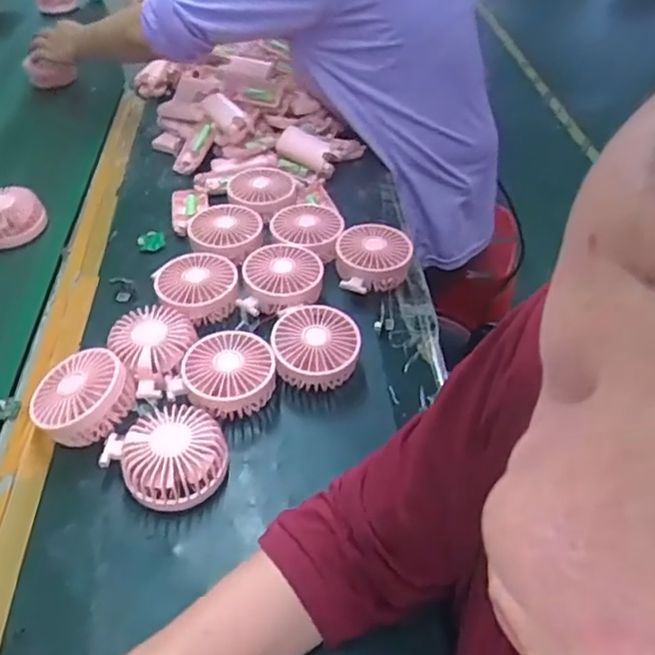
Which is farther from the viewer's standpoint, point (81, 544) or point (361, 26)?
point (361, 26)

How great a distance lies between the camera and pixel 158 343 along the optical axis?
599 millimetres

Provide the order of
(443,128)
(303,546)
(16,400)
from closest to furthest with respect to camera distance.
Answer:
(303,546), (16,400), (443,128)

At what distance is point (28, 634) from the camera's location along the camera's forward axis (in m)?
0.459

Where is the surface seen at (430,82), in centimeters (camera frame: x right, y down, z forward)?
(14.9, -35.3, 89.4)

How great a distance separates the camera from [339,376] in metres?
0.614

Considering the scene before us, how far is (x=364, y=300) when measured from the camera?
2.285ft

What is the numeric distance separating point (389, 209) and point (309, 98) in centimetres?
23.1

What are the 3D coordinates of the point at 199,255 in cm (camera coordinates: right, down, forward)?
(-14.5, -8.2, 70.1)

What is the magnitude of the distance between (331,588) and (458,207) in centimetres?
69.8

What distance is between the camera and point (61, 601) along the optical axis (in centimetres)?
47.4

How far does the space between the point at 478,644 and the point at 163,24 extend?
85.0 cm

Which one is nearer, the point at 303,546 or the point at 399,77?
the point at 303,546

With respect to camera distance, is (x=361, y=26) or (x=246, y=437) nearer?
(x=246, y=437)

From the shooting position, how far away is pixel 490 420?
0.311 metres

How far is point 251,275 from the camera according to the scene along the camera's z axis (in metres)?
0.668

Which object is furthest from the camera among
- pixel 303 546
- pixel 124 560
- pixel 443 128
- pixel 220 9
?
pixel 443 128

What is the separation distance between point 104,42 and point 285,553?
2.778 ft

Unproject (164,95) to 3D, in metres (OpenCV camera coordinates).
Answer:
(-0.287, -0.409, 1.092)

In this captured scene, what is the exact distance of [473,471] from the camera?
0.315 meters

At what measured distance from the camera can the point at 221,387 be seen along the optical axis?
57.7cm

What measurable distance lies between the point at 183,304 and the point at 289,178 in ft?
0.928

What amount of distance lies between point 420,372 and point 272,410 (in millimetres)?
161
